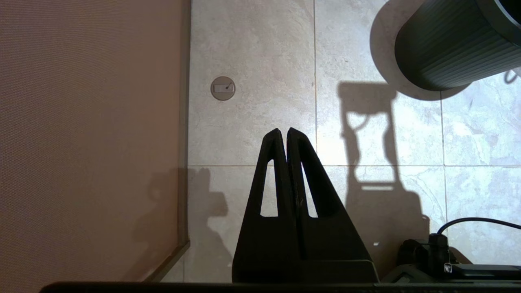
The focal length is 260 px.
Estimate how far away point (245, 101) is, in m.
0.629
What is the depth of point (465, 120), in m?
0.621
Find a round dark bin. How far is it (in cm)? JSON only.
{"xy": [458, 45], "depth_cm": 44.1}
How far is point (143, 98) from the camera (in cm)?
41.9
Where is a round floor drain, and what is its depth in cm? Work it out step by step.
Location: (223, 84)
Endpoints: (211, 88), (235, 88)
Size in the image = 235 - 211 = 24 px
True size ≈ 5.7 cm
Distance from the camera = focal length * true size / size in the image = 260 * 5.7 / 24 = 61.8 cm
